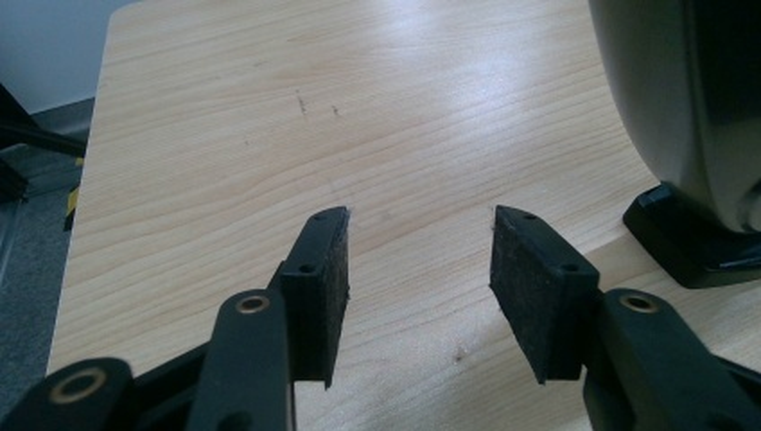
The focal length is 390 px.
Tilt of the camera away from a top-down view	39 degrees
